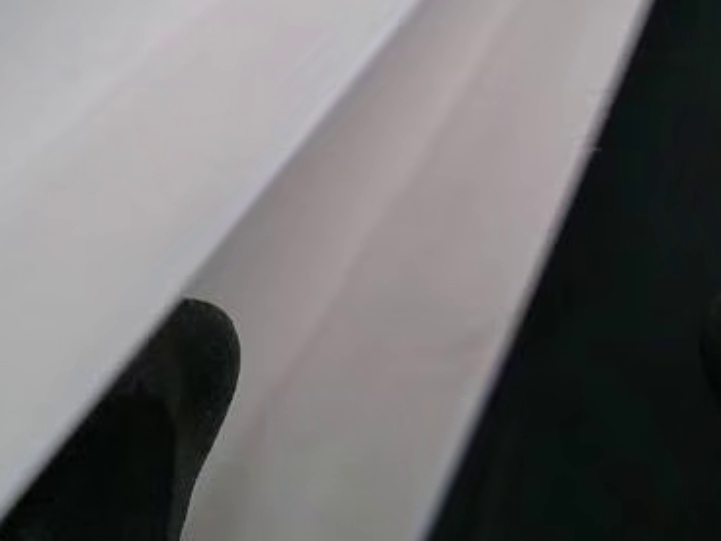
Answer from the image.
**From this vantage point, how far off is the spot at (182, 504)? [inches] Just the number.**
3.6

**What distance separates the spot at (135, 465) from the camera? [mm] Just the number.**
77

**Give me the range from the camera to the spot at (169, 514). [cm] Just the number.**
8.4

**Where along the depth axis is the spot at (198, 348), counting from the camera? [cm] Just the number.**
9.3

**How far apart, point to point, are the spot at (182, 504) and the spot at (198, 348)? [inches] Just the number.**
0.7

